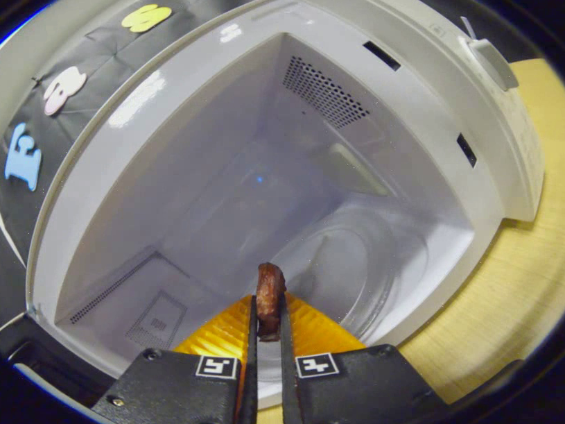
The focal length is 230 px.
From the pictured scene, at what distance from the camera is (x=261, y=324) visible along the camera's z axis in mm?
113

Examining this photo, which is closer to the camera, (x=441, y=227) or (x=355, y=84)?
(x=355, y=84)

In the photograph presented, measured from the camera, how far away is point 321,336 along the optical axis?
0.09m

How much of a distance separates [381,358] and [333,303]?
13.2 centimetres

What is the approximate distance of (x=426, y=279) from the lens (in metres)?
0.13

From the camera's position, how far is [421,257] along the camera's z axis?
0.471 ft

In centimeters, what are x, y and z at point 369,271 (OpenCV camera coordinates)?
(8.0, 6.1, 18.4)

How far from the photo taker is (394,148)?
0.380ft

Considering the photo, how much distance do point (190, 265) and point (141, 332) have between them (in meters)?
0.17

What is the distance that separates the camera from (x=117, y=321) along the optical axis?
0.513 ft

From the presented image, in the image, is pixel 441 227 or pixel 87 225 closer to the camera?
pixel 87 225

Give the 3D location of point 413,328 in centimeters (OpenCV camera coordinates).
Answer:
(9.7, 9.4, 11.8)

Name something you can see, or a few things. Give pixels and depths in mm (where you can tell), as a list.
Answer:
- microwave (242, 181)
- glass plate (367, 258)
- food (270, 298): 127 mm

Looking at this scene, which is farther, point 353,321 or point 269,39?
point 353,321

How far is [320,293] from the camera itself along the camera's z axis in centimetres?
21.2

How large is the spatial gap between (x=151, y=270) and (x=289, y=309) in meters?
0.26

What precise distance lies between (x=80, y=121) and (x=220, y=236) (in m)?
0.66

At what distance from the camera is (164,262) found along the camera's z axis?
1.034ft
